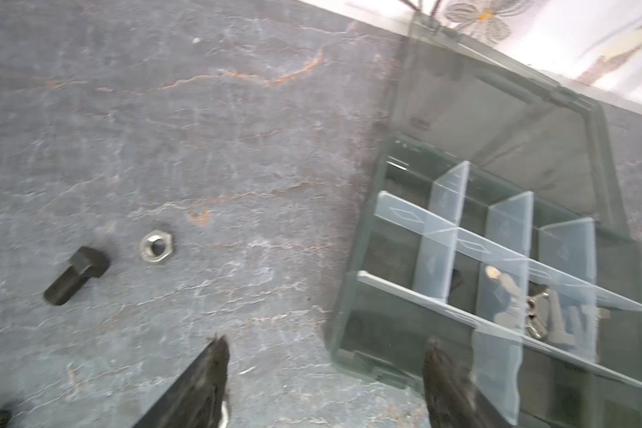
Which direction would be a mistaken instruction for sliding from the black bolt at (x=1, y=417) over to the silver nut at (x=156, y=246) in this image, left or right? Format: JSON
Answer: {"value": "left"}
Picture this frame reflected across its vertical center line. On which side of the black bolt at (x=1, y=417), right or left, does the silver nut at (x=156, y=246) land? Format: JSON
Answer: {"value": "left"}
